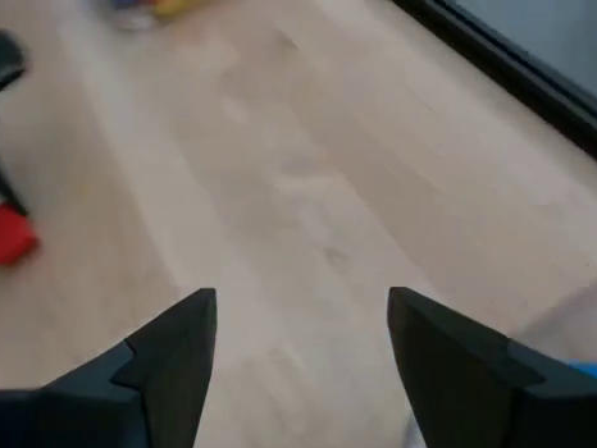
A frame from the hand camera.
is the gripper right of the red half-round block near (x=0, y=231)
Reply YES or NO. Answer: YES
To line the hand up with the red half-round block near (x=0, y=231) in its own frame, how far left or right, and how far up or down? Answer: 187 mm to the left; 40 mm down
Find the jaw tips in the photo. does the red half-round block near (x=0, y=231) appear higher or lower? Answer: higher
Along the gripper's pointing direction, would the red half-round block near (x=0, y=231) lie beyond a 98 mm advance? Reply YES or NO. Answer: YES
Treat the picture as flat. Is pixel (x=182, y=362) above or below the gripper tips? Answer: below
